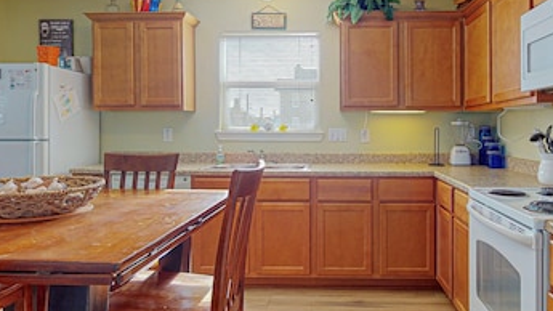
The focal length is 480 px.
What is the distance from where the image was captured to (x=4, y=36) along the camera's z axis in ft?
14.3

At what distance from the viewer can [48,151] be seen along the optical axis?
351 centimetres

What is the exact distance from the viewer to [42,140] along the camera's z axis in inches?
136

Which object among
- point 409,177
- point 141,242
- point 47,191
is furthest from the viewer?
point 409,177

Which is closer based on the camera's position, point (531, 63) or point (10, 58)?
point (531, 63)

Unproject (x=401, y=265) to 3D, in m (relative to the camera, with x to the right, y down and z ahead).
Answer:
(0.91, 0.79, 3.42)

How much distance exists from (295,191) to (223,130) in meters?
1.04

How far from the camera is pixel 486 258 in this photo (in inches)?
85.7

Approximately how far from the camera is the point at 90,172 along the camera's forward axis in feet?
12.2

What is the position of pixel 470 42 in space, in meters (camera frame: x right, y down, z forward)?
(1.46, -0.85, 3.46)

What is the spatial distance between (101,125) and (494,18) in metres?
3.27

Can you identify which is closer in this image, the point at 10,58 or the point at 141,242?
the point at 141,242

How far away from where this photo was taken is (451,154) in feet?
12.4

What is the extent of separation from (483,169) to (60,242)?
303 cm

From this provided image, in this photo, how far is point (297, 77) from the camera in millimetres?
4112

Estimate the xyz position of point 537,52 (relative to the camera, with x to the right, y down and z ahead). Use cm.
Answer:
(128, -50, 224)

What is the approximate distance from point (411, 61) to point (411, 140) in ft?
2.33

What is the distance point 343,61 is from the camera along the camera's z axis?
3723mm

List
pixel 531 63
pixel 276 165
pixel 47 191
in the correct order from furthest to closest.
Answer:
pixel 276 165 > pixel 531 63 > pixel 47 191

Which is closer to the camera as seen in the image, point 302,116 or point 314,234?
point 314,234

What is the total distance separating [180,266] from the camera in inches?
83.4

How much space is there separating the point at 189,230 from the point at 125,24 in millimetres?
2742

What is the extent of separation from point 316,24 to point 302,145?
1.04 metres
